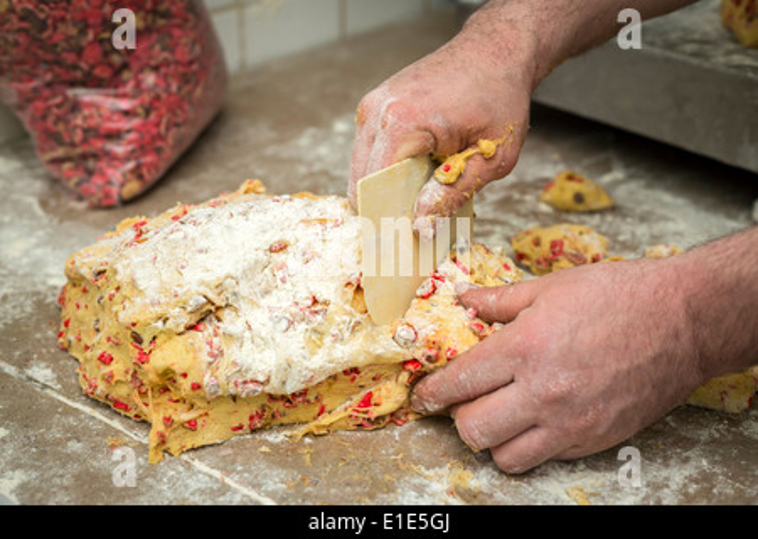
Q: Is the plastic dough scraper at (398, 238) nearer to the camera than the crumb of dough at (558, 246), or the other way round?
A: the plastic dough scraper
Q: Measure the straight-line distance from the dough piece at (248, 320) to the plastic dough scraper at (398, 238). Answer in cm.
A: 11.0 centimeters
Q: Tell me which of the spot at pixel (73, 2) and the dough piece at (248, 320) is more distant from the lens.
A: the spot at pixel (73, 2)
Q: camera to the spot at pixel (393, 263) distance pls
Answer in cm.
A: 85.0 centimeters
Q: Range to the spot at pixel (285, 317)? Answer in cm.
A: 84.5 centimeters
